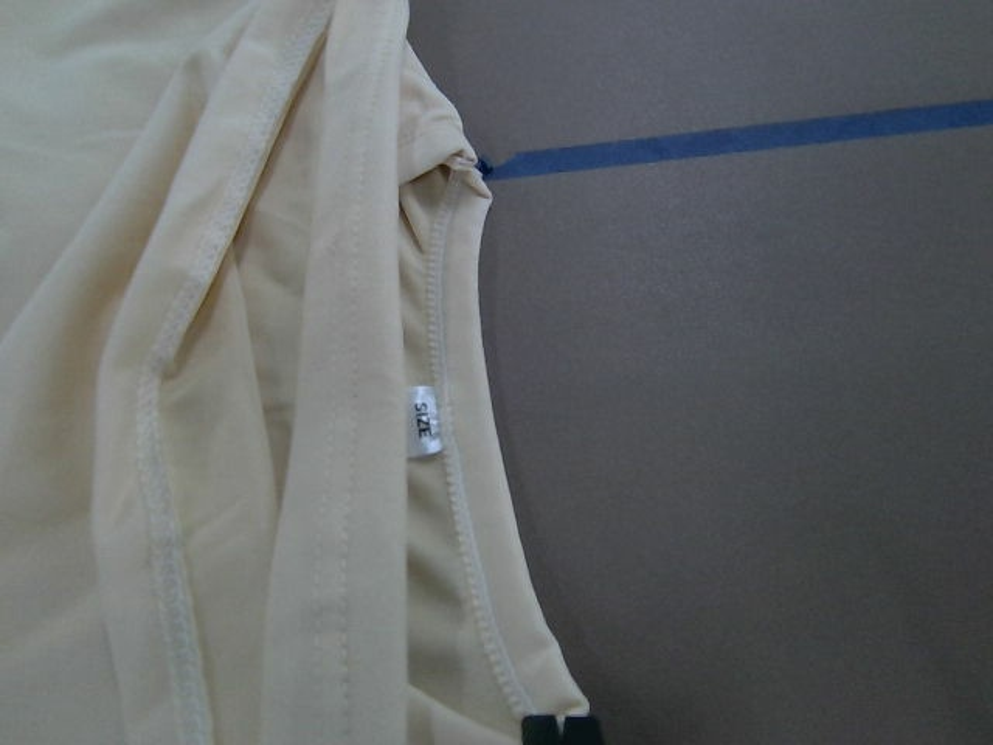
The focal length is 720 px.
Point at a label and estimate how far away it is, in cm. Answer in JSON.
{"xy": [422, 404], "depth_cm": 19.9}
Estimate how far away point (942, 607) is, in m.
0.175
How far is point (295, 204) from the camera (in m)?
0.226
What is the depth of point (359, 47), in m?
0.241
